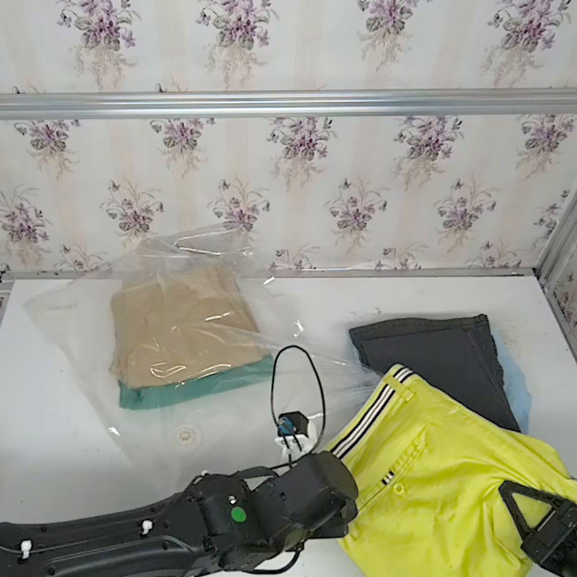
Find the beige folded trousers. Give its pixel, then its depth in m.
(185, 324), 1.003 m
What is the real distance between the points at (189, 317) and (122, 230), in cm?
29.9
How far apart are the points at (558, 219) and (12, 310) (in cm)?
111.5
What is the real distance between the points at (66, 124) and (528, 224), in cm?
92.0
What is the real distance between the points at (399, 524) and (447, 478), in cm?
8.0
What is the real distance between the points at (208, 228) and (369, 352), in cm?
43.2
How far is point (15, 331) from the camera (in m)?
1.14
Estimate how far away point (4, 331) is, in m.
1.13
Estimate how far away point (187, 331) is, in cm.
99.9
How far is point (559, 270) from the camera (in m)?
1.24
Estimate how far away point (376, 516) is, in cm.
72.7
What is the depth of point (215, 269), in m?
1.15
